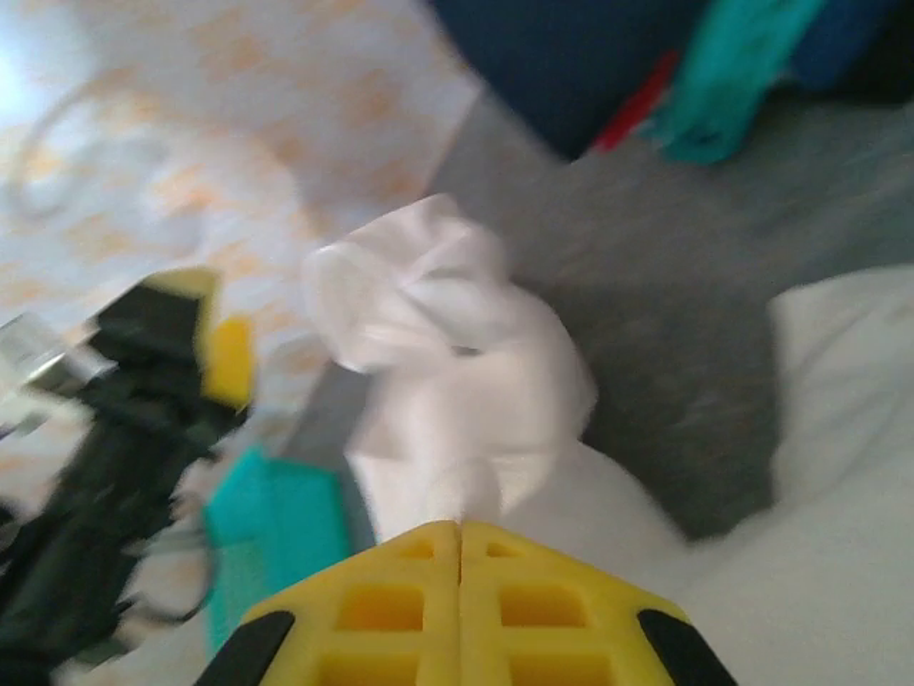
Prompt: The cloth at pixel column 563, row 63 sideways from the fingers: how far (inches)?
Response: right 1.9

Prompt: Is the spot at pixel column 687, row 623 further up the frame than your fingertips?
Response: no

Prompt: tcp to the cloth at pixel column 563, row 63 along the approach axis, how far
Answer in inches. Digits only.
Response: 8.9

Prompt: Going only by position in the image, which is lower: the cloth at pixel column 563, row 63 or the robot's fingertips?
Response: the robot's fingertips

